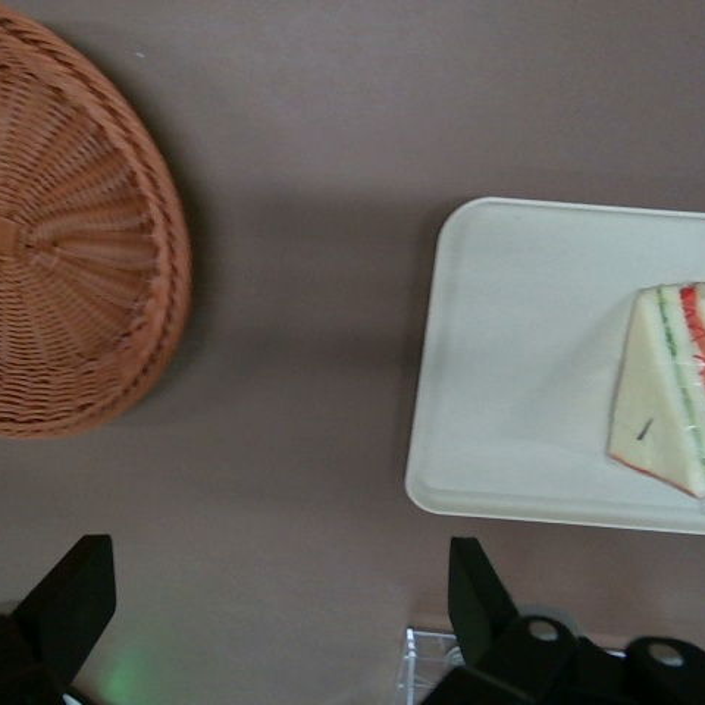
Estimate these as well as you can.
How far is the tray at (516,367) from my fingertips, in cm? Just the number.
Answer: 32.2
